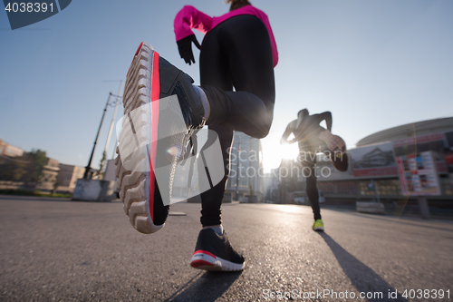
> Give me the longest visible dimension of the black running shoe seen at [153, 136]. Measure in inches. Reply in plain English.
My estimate is 9.7 inches.
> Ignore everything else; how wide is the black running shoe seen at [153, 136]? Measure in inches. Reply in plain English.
3.7 inches or so.
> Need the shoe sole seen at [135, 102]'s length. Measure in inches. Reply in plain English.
It's about 10.2 inches long.
